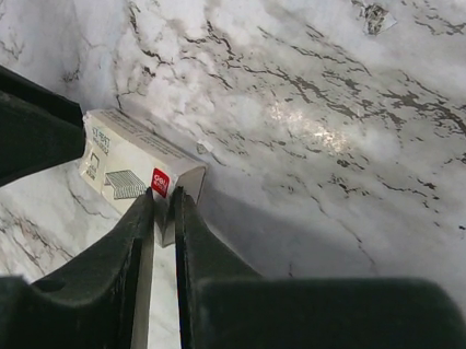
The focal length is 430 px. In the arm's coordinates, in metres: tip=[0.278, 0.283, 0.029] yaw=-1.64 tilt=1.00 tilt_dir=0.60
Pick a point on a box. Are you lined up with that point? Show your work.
Box: pixel (127, 160)
Where the gripper would land if lowered vertically: (164, 205)
Offset right in the image ~ -0.018 m
Offset up in the image ~ 0.014 m
Image right, in the arm's axes = (cos(yaw), sin(yaw)) = (cos(-1.64), sin(-1.64)) = (-0.069, -0.998)
Image up, in the arm's axes = (-sin(yaw), cos(yaw)) = (0.998, -0.069)
Move = offset right * image right + offset up * image up = -0.018 * (-0.069, -0.998) + 0.014 * (0.998, -0.069) = (0.015, 0.017) m
Goal = tip + move = (0.278, 0.283) + (0.015, 0.017) = (0.293, 0.300) m
Distance to move = sqrt(0.015**2 + 0.017**2) = 0.023 m
Lined up (within 0.02 m)? 0.023 >= 0.02, so no
